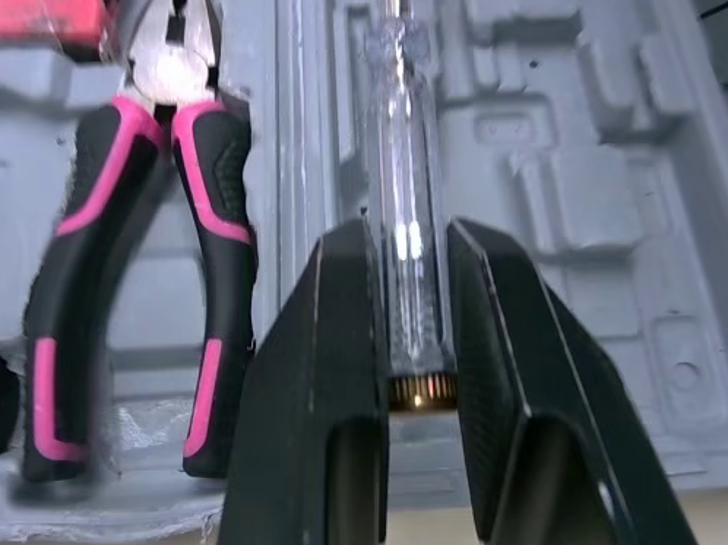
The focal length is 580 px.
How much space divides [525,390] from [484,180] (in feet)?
0.398

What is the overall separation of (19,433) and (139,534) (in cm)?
4.6

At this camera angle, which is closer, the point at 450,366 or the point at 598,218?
the point at 450,366

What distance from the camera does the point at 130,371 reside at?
0.155m

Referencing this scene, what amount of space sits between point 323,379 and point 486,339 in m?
0.020

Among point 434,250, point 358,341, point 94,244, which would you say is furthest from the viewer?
point 94,244

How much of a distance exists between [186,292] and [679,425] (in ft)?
0.445

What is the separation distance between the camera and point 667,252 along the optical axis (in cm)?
15.9

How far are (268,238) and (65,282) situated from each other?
51 millimetres

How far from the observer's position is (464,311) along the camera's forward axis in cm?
8.0

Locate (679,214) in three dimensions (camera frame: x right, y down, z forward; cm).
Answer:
(9.5, -1.8, 16.6)

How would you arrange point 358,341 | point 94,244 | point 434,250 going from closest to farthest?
point 358,341 → point 434,250 → point 94,244

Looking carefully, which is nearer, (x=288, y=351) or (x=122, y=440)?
(x=288, y=351)

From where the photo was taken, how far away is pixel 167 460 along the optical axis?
150mm

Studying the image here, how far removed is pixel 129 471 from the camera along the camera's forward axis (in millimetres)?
150

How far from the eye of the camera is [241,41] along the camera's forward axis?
0.167m

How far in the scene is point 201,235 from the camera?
0.149 m

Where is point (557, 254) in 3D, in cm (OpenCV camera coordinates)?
(5.4, -0.5, 15.7)

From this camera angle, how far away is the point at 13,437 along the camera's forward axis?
147 millimetres

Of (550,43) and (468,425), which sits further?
(550,43)

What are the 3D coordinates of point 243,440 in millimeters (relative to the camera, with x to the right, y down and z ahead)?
(-13, 18, 60)

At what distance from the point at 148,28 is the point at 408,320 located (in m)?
0.134

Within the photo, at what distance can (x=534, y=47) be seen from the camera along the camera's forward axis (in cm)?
19.2
